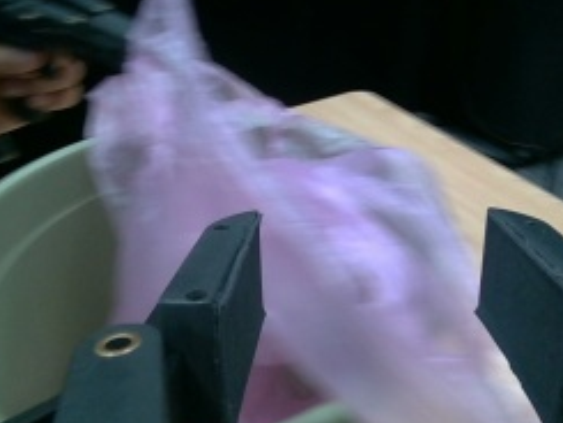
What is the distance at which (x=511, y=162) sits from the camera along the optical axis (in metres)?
1.77

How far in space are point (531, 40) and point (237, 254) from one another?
1.71 m

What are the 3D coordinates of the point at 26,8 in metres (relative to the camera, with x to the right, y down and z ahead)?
(-0.145, -0.117, 0.300)

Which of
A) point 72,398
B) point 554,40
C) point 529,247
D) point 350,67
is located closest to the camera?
point 72,398

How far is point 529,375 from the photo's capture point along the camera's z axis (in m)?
0.08

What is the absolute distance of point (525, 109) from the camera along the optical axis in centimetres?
163.3

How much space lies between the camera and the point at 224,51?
143.6 cm

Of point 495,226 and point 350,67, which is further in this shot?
point 350,67

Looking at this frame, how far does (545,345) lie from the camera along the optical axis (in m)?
0.07

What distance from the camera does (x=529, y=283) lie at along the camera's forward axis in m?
0.08

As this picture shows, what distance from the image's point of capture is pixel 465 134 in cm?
179.3

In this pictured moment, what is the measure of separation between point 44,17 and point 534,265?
306mm

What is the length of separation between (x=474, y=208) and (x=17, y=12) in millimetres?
462

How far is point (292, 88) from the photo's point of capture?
162.8 cm

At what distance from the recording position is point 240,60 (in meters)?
1.48

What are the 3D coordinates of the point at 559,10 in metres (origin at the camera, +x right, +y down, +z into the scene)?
(0.830, -0.602, 1.407)

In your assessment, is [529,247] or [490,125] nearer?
[529,247]

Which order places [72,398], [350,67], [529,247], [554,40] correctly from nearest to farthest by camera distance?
[72,398] < [529,247] < [554,40] < [350,67]

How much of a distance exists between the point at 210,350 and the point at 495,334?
2.10 inches

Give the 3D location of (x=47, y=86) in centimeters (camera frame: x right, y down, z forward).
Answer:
(-14.8, -8.0, 33.4)

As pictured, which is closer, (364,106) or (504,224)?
(504,224)

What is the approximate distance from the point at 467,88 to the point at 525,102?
0.20 metres

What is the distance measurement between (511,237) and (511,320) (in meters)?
0.01
